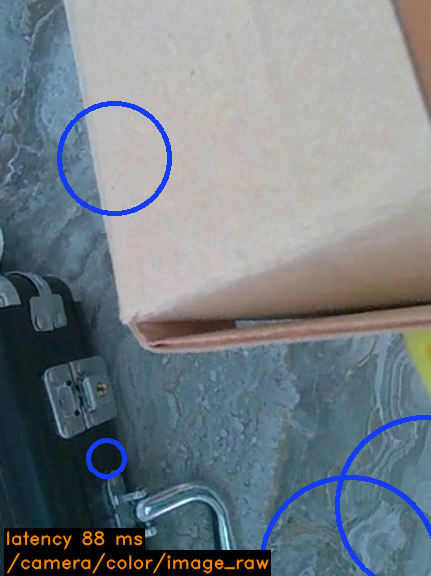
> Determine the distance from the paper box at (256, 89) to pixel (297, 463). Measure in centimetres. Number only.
20.4
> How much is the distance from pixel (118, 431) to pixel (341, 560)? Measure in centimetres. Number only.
10.9
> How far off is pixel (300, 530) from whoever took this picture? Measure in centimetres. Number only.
23.3
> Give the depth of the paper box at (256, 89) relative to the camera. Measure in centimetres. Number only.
5.1
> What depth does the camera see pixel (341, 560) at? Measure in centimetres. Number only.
22.8
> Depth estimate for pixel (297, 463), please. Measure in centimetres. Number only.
23.3
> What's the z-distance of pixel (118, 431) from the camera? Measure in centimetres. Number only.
25.9
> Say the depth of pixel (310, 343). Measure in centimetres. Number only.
23.1
